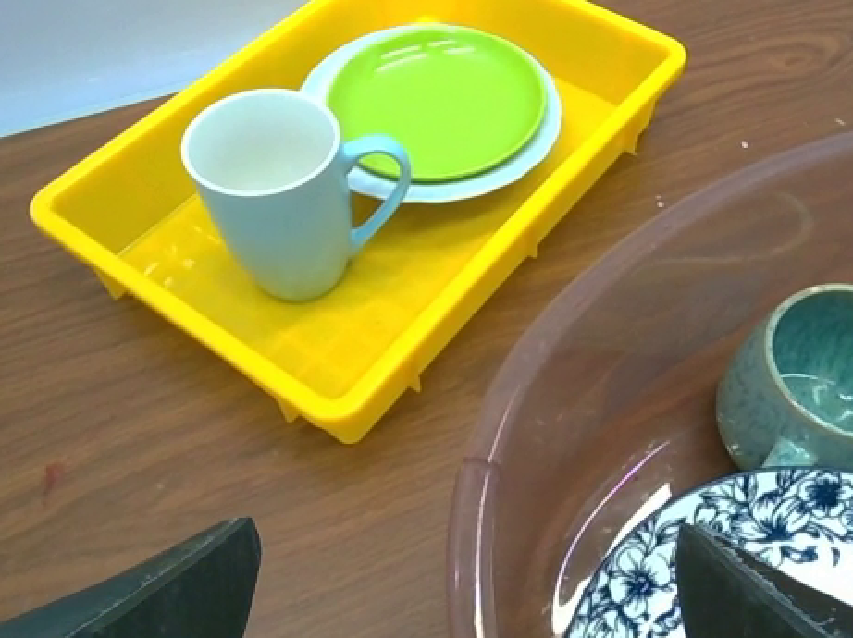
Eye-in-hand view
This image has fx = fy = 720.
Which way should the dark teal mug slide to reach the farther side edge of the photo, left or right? left
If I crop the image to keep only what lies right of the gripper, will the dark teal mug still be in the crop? yes
